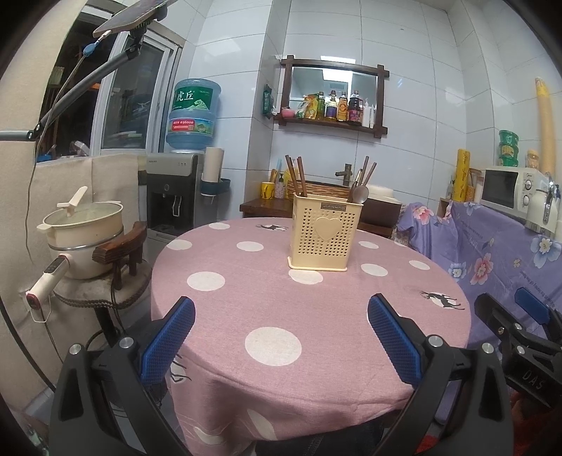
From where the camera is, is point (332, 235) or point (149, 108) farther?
point (149, 108)

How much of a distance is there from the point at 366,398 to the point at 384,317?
0.529 ft

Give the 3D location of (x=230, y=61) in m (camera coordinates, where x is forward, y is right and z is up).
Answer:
(0.945, -0.301, 1.039)

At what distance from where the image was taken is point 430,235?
865 millimetres

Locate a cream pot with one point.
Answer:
(84, 227)

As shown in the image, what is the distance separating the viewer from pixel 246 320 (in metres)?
0.283

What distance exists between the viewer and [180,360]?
212 mm

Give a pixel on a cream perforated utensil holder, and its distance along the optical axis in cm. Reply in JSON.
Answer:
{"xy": [325, 233], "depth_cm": 43.6}

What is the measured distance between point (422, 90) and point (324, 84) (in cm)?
74.2

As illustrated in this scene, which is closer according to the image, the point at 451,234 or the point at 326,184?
the point at 451,234

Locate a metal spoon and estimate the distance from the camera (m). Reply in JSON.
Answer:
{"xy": [360, 193], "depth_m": 0.424}

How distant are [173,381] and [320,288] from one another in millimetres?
296

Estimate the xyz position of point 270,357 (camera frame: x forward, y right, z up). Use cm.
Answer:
(22.3, -1.2, -14.3)

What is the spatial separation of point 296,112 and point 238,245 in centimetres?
111.9

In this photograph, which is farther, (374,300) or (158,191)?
(158,191)

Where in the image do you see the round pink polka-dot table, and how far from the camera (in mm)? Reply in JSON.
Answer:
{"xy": [274, 316], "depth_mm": 300}

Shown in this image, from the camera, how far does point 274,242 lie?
1.972 feet

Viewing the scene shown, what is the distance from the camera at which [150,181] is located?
0.947 m

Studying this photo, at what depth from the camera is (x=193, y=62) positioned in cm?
98.7

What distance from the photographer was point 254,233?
26.29 inches

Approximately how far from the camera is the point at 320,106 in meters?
1.216

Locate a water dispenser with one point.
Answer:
(175,189)
